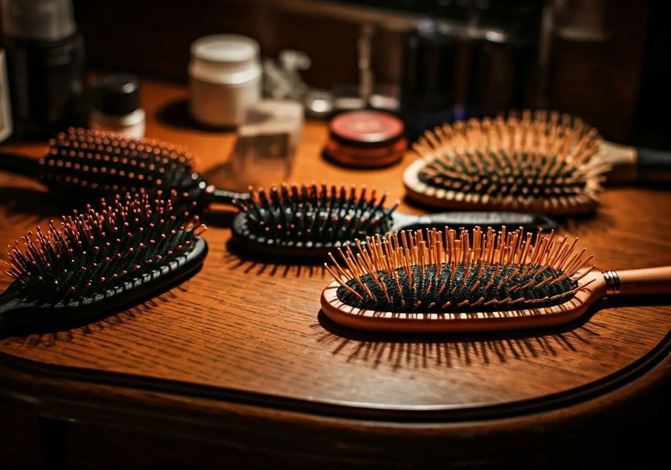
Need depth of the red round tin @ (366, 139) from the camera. 90.5 centimeters
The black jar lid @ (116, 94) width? 3.4 centimeters
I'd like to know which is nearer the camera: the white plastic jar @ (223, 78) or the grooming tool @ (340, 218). the grooming tool
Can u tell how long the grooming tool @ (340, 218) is 21.1 centimeters
